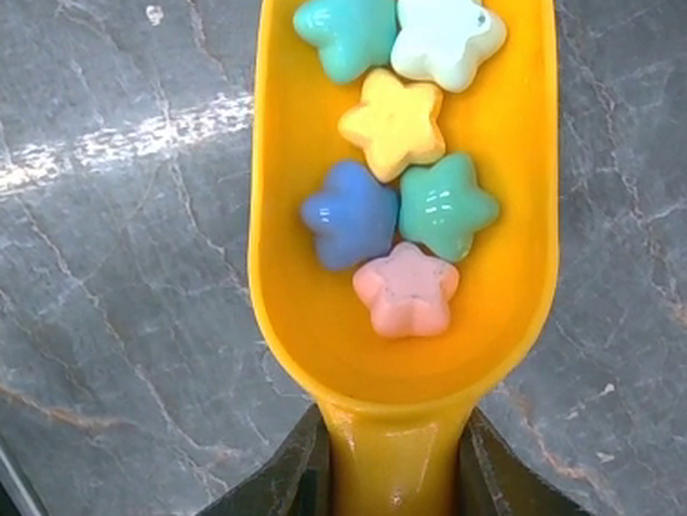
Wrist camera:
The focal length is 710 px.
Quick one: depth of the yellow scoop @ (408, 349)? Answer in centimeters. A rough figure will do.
14 cm or so.

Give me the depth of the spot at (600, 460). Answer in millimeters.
It's 394 mm away.

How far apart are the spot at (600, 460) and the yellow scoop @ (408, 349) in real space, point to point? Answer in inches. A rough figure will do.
It's about 12 in.

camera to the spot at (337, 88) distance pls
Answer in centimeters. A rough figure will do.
15 cm from the camera.

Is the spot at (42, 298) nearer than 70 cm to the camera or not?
Yes.

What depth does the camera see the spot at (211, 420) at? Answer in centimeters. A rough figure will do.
About 38 cm from the camera.

